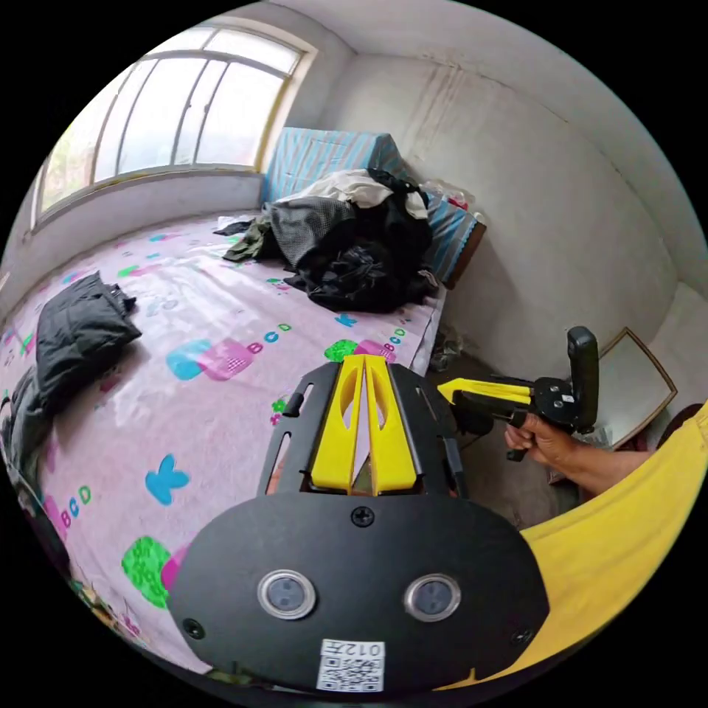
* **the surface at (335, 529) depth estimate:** 4.3cm
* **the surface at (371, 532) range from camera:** 4.3cm
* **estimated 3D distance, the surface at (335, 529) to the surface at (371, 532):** 0.9cm
